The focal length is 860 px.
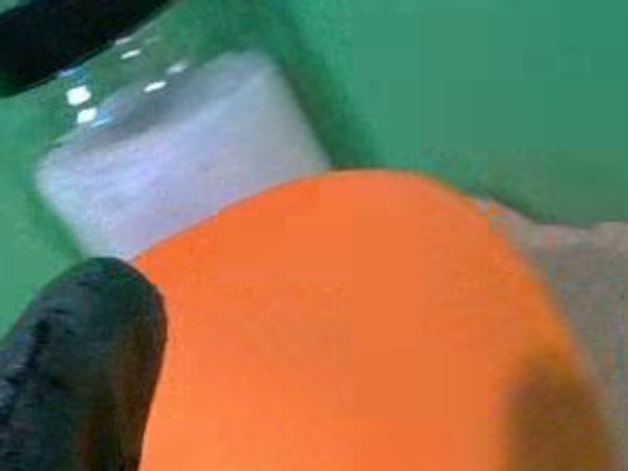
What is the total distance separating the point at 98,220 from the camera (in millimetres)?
313

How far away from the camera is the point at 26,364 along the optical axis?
74 millimetres

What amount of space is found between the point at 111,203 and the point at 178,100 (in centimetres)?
4.4

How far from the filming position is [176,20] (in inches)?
12.43

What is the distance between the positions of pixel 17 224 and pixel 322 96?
0.520 ft

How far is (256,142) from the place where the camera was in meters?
0.328

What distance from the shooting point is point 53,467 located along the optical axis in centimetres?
6.8

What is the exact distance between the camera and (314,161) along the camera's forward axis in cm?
35.0

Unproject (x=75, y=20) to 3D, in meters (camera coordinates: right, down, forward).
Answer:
(-0.079, -0.072, 0.289)

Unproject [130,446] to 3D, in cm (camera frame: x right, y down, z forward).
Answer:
(-1.8, 2.1, 8.4)

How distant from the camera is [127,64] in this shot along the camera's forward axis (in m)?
0.301

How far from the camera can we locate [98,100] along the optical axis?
30.0 cm

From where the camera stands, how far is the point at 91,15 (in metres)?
0.292

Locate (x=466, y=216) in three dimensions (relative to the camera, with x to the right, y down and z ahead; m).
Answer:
(0.031, -0.004, 0.173)

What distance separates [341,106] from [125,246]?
9.8cm
